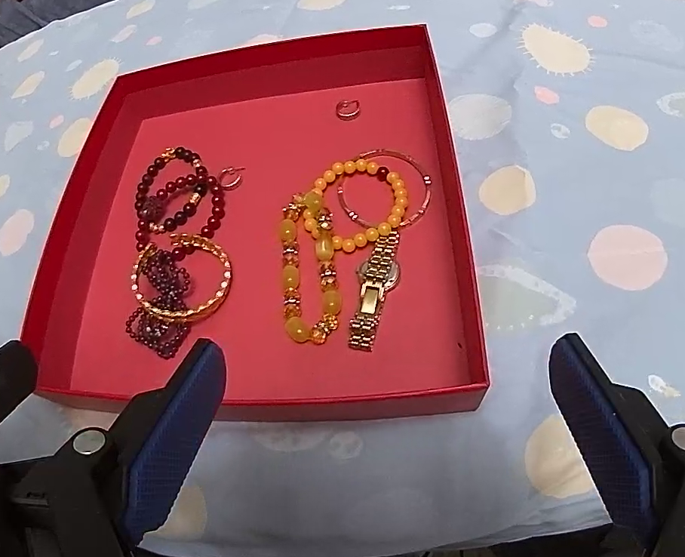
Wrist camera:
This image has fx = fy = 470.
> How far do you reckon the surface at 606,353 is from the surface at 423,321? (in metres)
0.096 metres or so.
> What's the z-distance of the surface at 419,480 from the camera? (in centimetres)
It's about 20.0 centimetres away.
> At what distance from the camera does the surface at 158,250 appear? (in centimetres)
That's 27.2 centimetres.
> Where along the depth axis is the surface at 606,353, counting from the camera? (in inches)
Its depth is about 8.2 inches.
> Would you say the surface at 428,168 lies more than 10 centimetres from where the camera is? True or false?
true
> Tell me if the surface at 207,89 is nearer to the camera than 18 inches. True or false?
true
